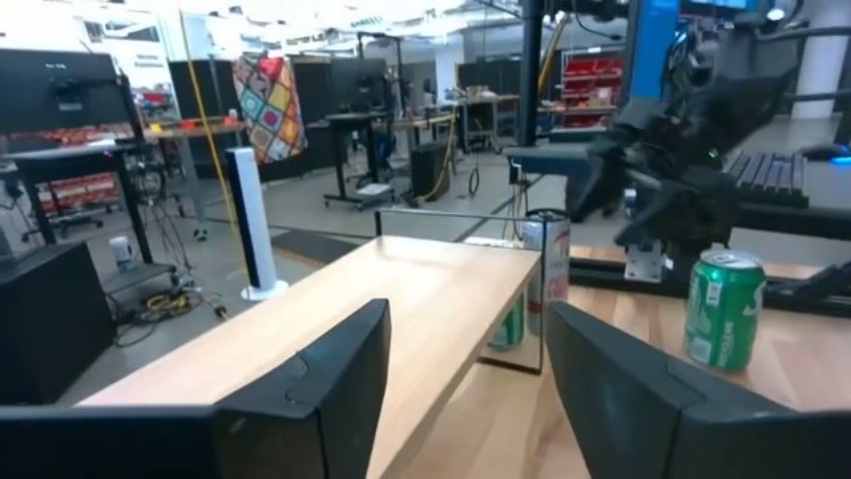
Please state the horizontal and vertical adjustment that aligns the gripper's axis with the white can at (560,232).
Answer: Aligning the claw with the white can at (560,232) in the gripper's frame takes 0.142 m right and 0.105 m down.
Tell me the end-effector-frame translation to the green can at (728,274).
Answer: It's 0.288 m right, 0.120 m down and 0.296 m forward in the gripper's frame.
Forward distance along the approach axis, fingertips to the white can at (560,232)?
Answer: Something like 0.384 m.
